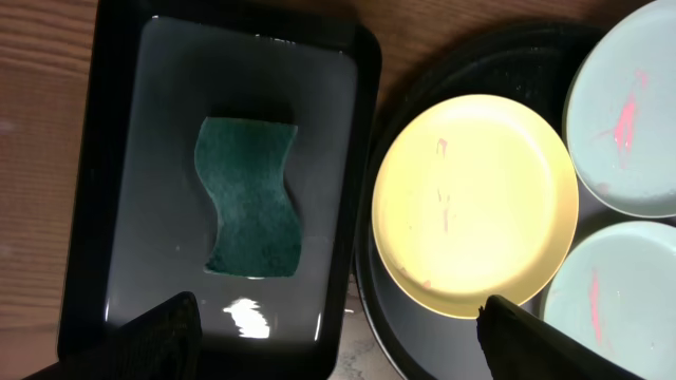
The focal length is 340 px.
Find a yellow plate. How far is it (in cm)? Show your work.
Pixel: (475, 210)
Opposite edges: (374, 234), (575, 175)
Span in the image = sqrt((575 - 374)^2 + (234 - 175)^2) = 209 px
True span: about 18.5 cm
Distance from the camera = focal length * true span / span in the image = 340 * 18.5 / 209 = 30.1 cm
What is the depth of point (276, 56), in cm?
27.0
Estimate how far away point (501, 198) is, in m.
0.305
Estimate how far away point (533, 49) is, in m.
0.301
